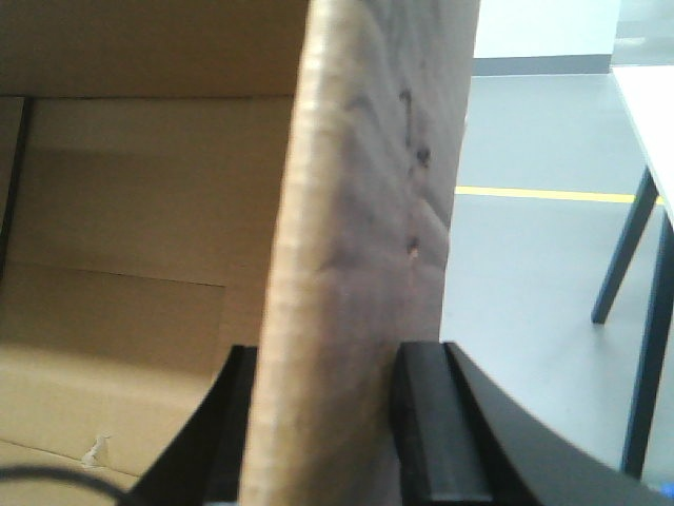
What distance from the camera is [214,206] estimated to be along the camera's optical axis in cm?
35.1

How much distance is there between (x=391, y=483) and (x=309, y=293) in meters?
0.07

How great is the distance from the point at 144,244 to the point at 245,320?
0.10m

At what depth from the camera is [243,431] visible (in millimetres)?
81

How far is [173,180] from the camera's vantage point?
1.185ft

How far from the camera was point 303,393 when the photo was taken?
70mm

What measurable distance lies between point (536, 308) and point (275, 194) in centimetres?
129.5

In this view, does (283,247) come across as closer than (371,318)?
Yes

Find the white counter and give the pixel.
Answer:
(649, 100)

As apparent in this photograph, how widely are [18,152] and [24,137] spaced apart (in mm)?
13

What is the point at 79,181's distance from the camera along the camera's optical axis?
1.269 ft

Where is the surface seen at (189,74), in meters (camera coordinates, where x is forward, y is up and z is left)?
(0.309, 0.097, 0.088)

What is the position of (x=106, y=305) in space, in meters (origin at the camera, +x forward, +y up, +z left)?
(0.369, -0.049, 0.163)

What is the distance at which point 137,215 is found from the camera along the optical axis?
1.214 feet

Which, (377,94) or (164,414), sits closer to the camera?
(377,94)

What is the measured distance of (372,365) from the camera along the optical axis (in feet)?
0.31

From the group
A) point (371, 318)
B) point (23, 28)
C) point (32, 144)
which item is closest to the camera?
point (371, 318)

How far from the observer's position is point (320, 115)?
7.4 centimetres
